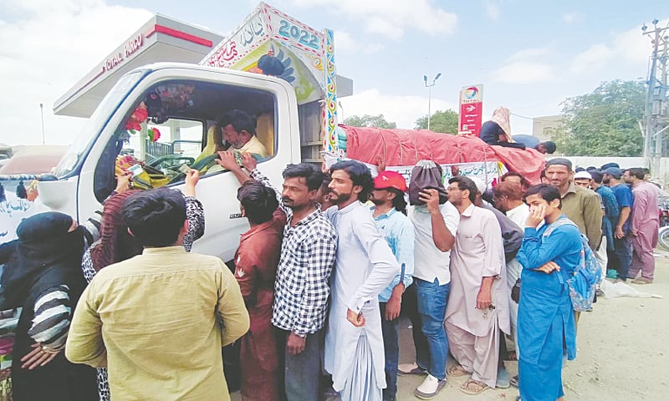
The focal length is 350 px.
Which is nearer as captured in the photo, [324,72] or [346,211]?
[346,211]

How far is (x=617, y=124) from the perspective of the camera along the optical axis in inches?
1136

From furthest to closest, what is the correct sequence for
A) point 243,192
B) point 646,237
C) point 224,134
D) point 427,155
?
point 646,237, point 427,155, point 224,134, point 243,192

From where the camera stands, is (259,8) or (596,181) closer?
(259,8)

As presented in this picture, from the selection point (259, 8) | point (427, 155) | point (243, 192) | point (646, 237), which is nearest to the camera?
point (243, 192)

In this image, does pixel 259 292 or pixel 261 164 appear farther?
pixel 261 164

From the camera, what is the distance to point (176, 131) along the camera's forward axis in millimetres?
3471

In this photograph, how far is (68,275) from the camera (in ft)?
5.38

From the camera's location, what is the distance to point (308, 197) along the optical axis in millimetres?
2012

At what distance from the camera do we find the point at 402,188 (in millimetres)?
2512

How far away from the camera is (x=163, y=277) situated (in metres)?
1.27

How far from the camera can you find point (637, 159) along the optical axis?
2100 cm

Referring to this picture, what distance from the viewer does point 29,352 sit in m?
1.57

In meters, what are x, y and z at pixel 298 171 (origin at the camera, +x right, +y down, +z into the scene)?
(-0.20, -0.16, 1.98)

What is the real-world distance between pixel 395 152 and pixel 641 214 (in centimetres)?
483

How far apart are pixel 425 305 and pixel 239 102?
214 centimetres

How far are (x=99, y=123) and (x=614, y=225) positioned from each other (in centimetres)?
687

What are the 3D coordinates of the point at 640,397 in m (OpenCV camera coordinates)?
(2.30, 1.48, 2.67)

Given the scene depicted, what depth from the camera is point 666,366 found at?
3.11 meters

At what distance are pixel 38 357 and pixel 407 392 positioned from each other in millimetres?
2307

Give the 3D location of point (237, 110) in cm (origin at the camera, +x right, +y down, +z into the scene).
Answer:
(-75, -69, 273)

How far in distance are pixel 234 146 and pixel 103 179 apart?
942 millimetres

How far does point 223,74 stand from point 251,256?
1280 mm
